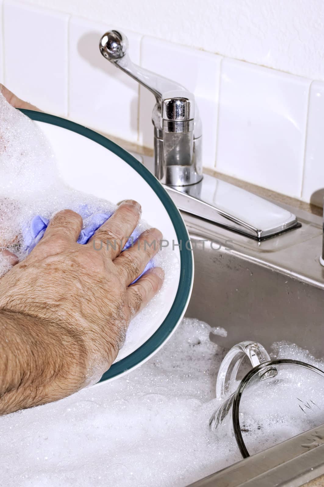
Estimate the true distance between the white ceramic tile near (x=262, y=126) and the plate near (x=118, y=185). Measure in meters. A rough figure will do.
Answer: Around 0.19 m.
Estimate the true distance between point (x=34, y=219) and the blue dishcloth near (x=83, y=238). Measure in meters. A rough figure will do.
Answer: Around 0.05 m.
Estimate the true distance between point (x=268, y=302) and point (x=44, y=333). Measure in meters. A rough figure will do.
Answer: Around 0.25 m.
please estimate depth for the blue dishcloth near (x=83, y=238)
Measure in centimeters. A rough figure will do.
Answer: Around 72 cm.
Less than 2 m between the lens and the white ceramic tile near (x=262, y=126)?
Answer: Yes.
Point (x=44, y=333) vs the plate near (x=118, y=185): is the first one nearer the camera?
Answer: Yes.
